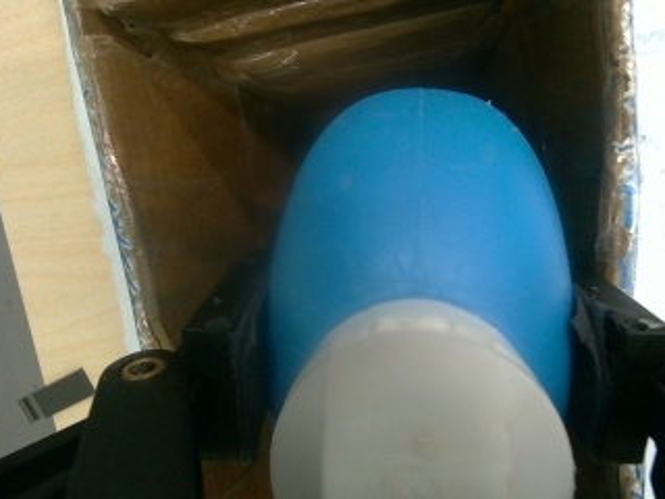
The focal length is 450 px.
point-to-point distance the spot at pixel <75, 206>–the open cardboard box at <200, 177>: 22 centimeters
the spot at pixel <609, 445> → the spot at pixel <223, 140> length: 13 centimeters
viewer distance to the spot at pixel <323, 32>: 14 centimeters
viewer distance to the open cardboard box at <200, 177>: 13 centimeters
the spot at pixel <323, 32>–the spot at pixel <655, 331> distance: 12 centimeters
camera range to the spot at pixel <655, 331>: 7 centimeters
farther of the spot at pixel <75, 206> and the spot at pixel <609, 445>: the spot at pixel <75, 206>
